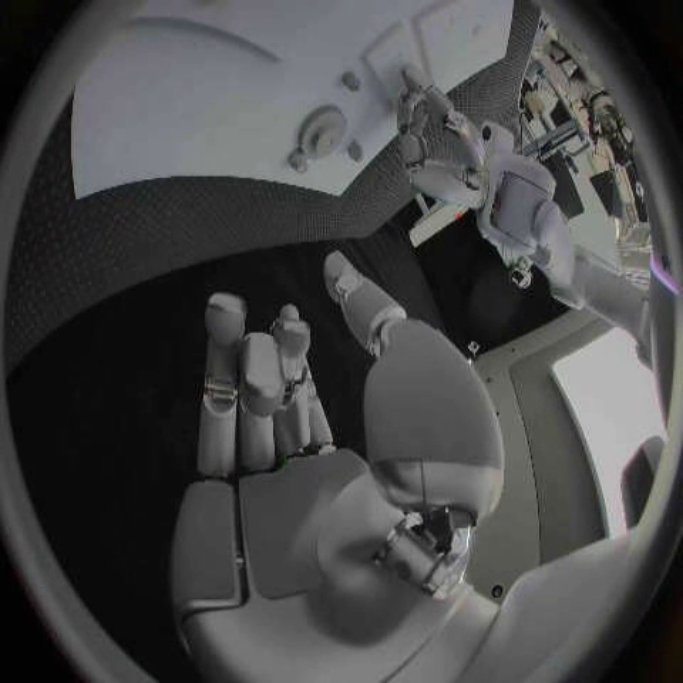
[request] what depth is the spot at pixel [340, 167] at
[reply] 26.4 cm
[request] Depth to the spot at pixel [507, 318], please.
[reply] 225.1 cm
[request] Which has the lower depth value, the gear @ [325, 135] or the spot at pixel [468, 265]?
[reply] The gear @ [325, 135]
